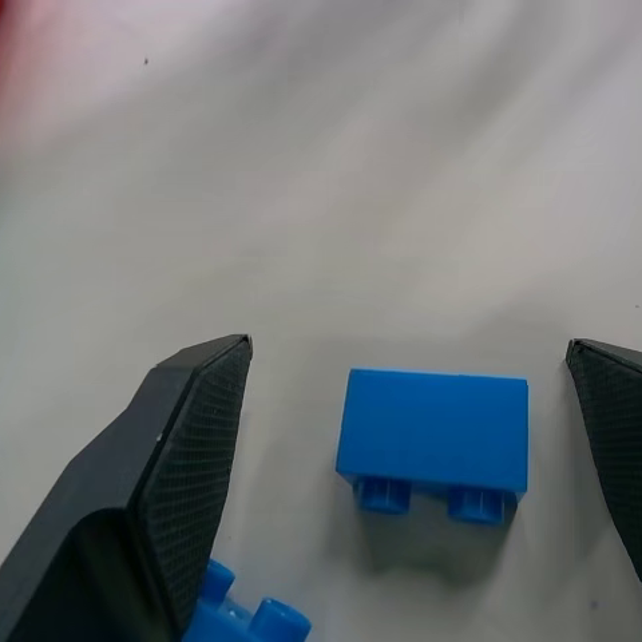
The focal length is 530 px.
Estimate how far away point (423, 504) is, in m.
0.096
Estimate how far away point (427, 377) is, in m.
0.091
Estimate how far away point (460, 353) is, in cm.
10.8
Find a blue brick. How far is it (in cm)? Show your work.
Pixel: (434, 432)
Opposite edges: (338, 441), (528, 452)
Size in pixels = √((528 - 338)² + (452 - 441)²) = 190 px
Physical size ≈ 3.0 cm
Distance from the camera = focal length × physical size / size in pixels = 530 × 3.0 / 190 = 8.4 cm
